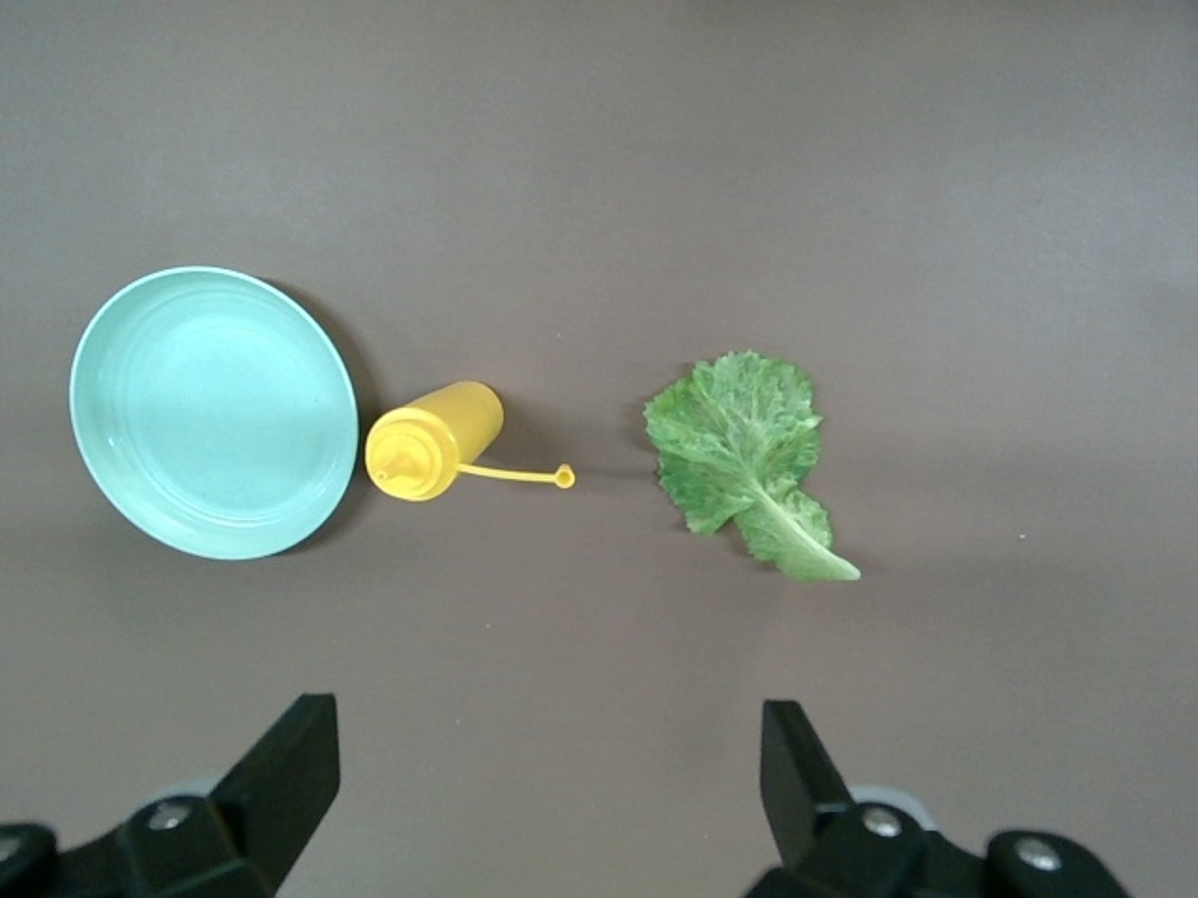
In reality, the mint-green plate is 19.6cm wide.
Between the green lettuce leaf and the yellow squeeze bottle, the one closer to the camera is the yellow squeeze bottle.
The distance separating the mint-green plate at pixel column 214, row 410 and the yellow squeeze bottle at pixel column 422, row 444 is roughly 24.1cm.
